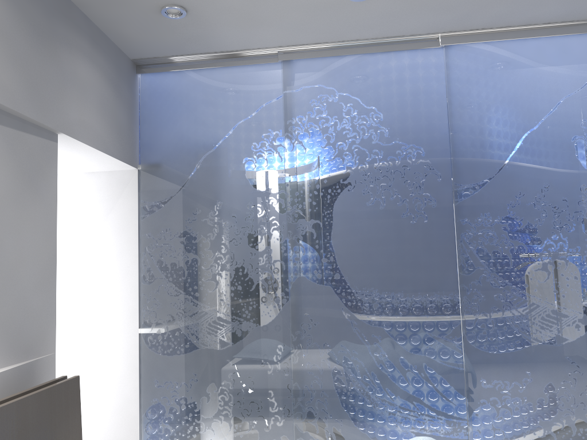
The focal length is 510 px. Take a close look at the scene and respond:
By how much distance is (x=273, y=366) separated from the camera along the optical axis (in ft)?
10.8

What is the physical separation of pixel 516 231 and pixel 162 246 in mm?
2292

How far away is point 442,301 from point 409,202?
65 centimetres

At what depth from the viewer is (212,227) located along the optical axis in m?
3.43

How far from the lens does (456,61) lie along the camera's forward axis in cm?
328

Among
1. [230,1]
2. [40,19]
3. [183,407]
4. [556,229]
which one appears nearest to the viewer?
[40,19]

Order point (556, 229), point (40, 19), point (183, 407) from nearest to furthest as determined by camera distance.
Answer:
point (40, 19), point (556, 229), point (183, 407)

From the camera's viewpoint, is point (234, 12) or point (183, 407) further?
point (183, 407)

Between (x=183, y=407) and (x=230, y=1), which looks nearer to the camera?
(x=230, y=1)

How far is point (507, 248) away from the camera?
3134 millimetres

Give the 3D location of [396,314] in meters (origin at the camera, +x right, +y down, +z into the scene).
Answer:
(0.65, 0.59, 3.21)

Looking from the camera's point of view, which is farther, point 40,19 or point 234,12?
point 234,12

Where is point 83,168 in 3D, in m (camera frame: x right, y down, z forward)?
(-1.43, -0.35, 3.48)

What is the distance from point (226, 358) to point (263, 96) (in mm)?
1775

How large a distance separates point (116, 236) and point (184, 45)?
137 cm

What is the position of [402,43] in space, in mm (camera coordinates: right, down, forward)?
(716, -1166, 3351)

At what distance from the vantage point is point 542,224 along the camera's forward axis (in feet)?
10.2

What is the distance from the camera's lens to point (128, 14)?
9.52 feet

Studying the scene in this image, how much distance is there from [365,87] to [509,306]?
1656 millimetres

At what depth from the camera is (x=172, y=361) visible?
3.38 m

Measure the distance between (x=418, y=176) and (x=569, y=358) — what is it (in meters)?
1.41

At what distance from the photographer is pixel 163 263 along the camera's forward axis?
11.3 ft

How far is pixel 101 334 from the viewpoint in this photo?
3481 millimetres
